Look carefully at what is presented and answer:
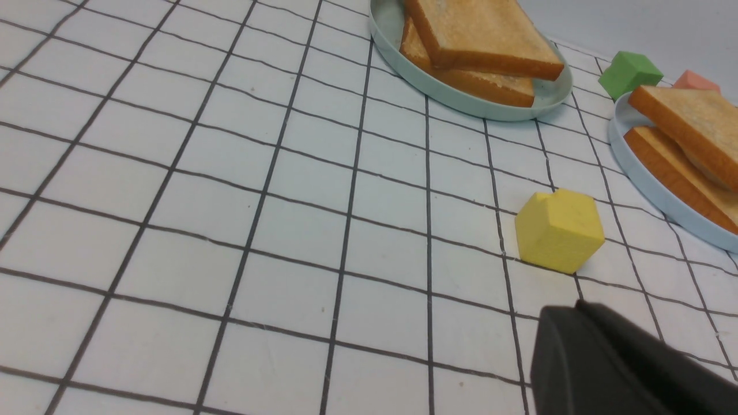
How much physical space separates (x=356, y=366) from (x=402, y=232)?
0.089 m

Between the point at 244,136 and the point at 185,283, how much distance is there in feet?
0.354

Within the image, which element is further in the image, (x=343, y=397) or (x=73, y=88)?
(x=73, y=88)

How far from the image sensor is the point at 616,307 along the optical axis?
0.308 metres

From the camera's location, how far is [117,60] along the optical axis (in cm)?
31.6

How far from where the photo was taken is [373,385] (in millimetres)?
225

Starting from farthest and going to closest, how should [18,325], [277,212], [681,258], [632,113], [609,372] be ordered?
1. [632,113]
2. [681,258]
3. [277,212]
4. [18,325]
5. [609,372]

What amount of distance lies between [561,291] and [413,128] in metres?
0.147

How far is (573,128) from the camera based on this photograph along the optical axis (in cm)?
43.8

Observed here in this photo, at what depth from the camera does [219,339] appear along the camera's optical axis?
218 mm

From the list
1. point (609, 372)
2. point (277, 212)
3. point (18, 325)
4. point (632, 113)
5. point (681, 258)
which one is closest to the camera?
point (609, 372)

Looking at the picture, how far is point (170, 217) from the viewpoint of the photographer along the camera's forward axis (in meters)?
0.252

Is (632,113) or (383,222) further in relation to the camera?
(632,113)

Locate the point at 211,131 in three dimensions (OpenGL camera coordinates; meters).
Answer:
(-0.093, 0.048, -0.301)

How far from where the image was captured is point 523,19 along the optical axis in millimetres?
458

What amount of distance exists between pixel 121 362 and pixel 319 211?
0.402 ft

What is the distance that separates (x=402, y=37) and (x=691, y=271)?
27.9cm

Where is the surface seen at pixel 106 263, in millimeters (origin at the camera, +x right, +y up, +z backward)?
(-114, -21, -225)

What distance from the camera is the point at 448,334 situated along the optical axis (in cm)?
25.7

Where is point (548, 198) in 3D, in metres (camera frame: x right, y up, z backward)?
(0.102, 0.009, -0.301)

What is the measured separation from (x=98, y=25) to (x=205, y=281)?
0.678 ft

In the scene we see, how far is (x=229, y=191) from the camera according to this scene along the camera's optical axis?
0.901 ft

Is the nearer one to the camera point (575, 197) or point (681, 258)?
point (575, 197)
